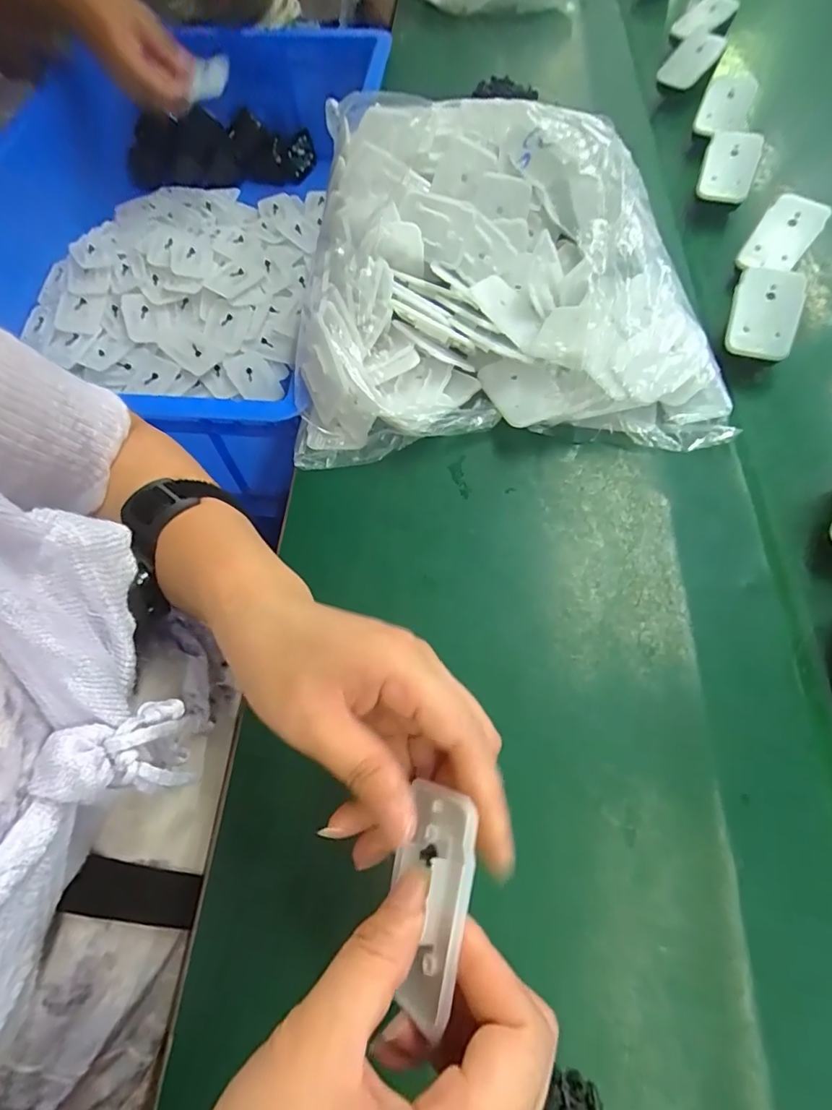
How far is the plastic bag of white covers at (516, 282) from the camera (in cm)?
38.1
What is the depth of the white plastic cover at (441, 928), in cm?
17.8
